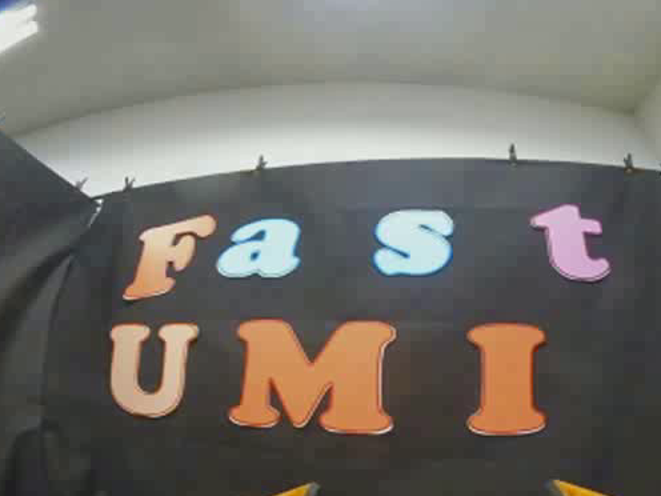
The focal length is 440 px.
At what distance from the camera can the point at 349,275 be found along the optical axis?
96.8 centimetres

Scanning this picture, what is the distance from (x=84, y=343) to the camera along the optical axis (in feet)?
3.24

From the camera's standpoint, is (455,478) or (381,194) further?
(381,194)

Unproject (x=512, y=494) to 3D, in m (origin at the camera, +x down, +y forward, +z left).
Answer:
(0.524, 0.641, -0.329)

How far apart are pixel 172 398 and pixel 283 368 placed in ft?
0.92

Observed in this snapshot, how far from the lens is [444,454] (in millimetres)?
714

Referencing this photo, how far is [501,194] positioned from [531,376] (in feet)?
1.73

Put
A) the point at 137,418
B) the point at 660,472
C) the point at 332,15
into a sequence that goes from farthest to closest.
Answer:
1. the point at 332,15
2. the point at 137,418
3. the point at 660,472

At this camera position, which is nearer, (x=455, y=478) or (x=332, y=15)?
(x=455, y=478)

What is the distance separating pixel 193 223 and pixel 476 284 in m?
0.75

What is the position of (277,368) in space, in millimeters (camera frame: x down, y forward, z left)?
(280, 872, 116)

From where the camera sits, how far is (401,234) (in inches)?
39.62

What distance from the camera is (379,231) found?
102.1 cm

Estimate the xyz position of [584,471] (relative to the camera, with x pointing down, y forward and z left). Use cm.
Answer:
(48.9, 63.8, -48.8)

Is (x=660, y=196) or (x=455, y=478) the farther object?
(x=660, y=196)

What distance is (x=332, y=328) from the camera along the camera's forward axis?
901 mm

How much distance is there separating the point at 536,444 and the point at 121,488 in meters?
0.94

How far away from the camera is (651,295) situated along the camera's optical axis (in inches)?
31.80

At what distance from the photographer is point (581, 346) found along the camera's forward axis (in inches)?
30.86

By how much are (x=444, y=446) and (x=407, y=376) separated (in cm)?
17.5

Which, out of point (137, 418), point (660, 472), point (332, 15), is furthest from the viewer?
point (332, 15)

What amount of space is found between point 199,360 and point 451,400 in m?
0.56

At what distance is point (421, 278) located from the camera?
36.62 inches
